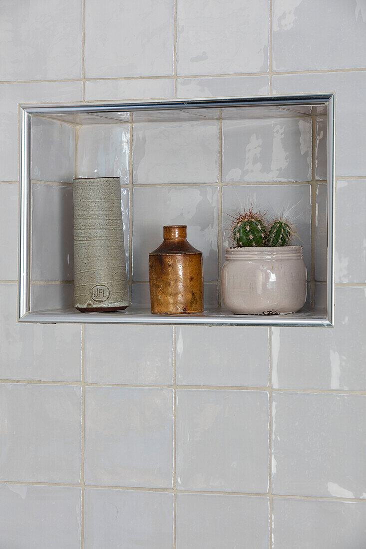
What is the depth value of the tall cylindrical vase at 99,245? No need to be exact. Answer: ~128 cm
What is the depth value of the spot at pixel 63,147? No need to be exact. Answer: ~133 cm
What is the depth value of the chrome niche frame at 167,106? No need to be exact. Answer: ~122 cm
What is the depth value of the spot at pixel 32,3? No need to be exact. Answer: ~125 cm
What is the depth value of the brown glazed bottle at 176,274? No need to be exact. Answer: ~125 cm
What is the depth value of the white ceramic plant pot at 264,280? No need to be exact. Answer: ~122 cm
